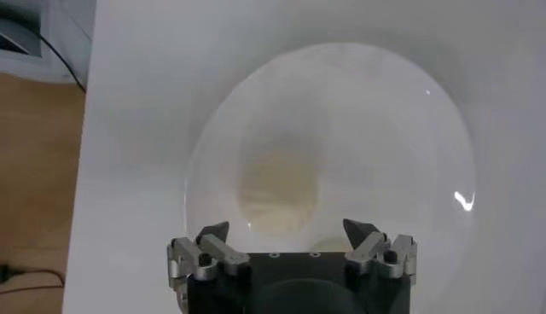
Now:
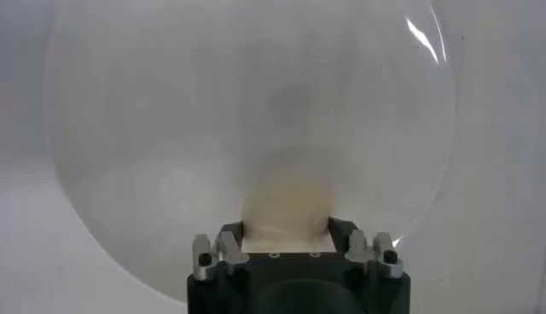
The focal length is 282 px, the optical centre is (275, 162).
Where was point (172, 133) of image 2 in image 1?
[264, 200]
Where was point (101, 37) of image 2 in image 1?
[234, 128]
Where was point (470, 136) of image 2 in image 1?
[482, 232]
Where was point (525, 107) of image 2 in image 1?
[529, 216]
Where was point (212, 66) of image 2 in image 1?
[302, 156]
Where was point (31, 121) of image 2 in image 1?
[169, 176]
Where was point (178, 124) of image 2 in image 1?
[270, 193]
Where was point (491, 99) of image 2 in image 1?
[503, 206]
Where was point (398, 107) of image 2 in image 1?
[430, 204]
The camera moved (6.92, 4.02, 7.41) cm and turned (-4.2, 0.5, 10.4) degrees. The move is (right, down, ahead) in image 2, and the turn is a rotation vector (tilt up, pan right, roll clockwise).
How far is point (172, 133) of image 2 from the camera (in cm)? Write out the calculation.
Same point in image 1: (264, 200)
Lens distortion: small
With the camera's turn undone = (264, 200) rotated by (4.2, -0.5, -10.4) degrees = (267, 181)
Disparity in x = 267 − 172 = 95 px
Pixels from centre = 267 − 275 = -8 px
Depth = (focal length × move right − pixels from centre × move ahead) ÷ disparity = (282 × 6.92 − (-8) × 7.41) ÷ 95 = (1951.44 − (-59.28)) ÷ 95 = 2010.72 ÷ 95 = 21.2 cm
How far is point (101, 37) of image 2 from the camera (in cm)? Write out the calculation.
Same point in image 1: (234, 128)
Lens distortion: small
With the camera's turn undone = (234, 128) rotated by (4.2, -0.5, -10.4) degrees = (224, 115)
Disparity in x = 224 − 101 = 123 px
Pixels from centre = 224 − 275 = -51 px
Depth = (focal length × move right − pixels from centre × move ahead) ÷ disparity = (282 × 6.92 − (-51) × 7.41) ÷ 123 = (1951.44 − (-377.91)) ÷ 123 = 2329.35 ÷ 123 = 18.9 cm
